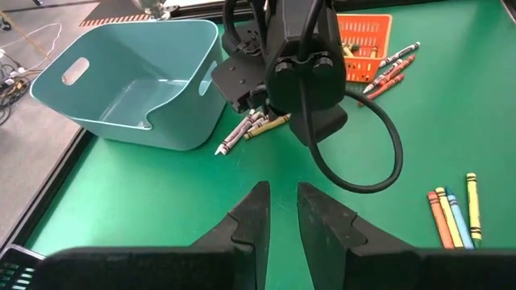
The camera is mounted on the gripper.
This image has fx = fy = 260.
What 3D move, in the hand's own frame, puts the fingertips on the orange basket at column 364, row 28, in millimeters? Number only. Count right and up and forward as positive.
(166, 95, 387)
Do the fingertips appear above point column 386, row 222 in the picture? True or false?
True.
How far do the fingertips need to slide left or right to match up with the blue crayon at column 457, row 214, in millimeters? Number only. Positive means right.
200
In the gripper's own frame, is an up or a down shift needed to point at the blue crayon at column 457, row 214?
down
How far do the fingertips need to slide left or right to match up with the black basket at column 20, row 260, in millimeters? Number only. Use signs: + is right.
-304
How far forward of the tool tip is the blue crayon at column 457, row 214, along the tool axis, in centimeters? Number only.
14.0
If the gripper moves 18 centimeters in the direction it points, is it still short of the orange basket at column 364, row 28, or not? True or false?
True.
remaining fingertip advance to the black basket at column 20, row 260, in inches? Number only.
6.0
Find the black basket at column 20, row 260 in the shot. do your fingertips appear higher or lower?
Higher.
